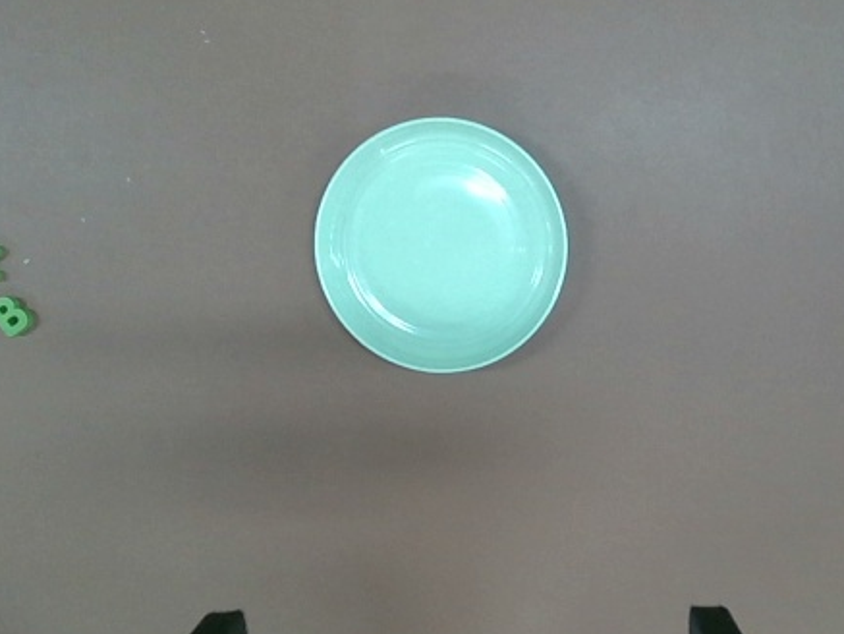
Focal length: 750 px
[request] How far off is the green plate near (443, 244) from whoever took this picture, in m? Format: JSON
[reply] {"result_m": 0.605}
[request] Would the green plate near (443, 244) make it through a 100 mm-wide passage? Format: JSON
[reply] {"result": false}
